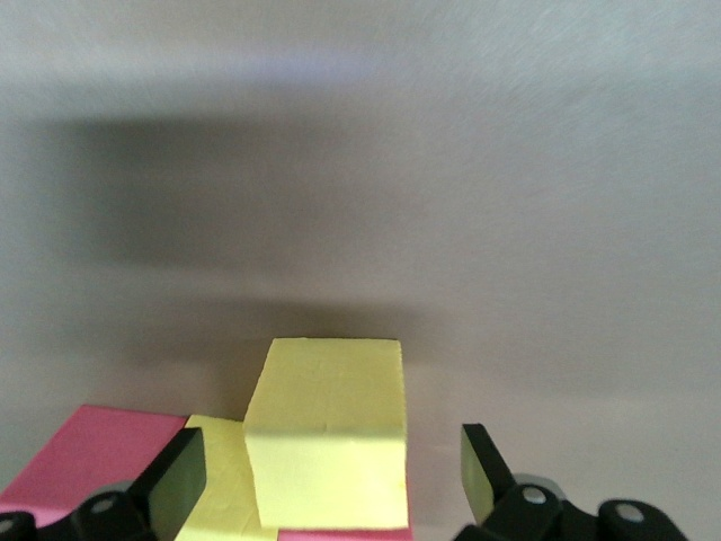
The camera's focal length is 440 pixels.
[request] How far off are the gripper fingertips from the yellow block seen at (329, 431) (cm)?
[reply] Around 0.6 cm
